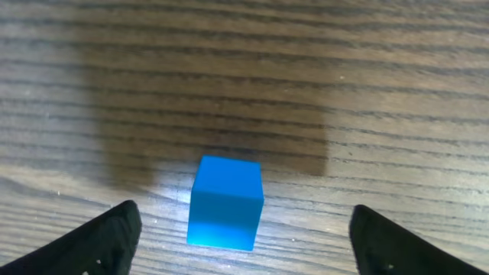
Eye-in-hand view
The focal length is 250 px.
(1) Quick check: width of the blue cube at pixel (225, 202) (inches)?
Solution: About 1.0 in across.
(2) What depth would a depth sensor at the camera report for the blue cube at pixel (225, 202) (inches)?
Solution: Maybe 3.5 in.
